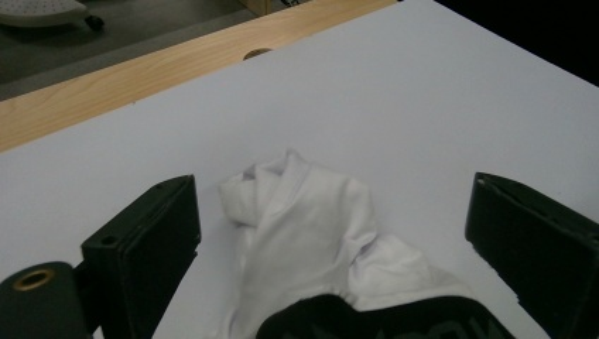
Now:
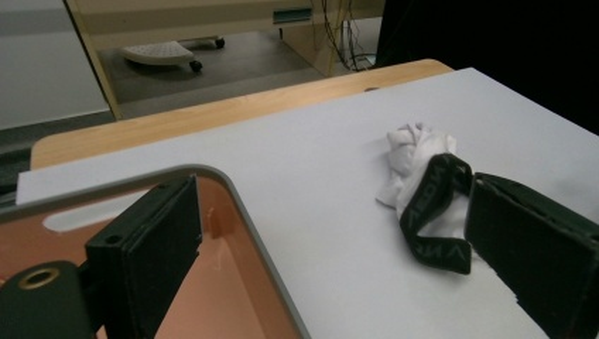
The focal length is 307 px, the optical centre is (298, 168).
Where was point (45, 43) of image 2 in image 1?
out of view
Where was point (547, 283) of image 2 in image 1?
on the gripper
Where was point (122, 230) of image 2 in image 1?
on the gripper
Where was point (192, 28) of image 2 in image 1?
out of view
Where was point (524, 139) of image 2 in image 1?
[505, 124]
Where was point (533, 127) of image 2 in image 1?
[517, 97]
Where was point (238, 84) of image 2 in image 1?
[152, 41]
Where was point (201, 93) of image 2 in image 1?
[105, 60]
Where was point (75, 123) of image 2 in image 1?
out of view
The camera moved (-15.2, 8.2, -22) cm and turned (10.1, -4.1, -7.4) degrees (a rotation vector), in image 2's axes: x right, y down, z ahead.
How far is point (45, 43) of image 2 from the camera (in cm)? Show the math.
In image 1: out of view, so can't triangulate
Depth by eye ≈ 107.9 cm
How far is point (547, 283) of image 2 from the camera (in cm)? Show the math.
In image 1: it moves with the camera, so can't triangulate
Depth by eye ≈ 6.7 cm
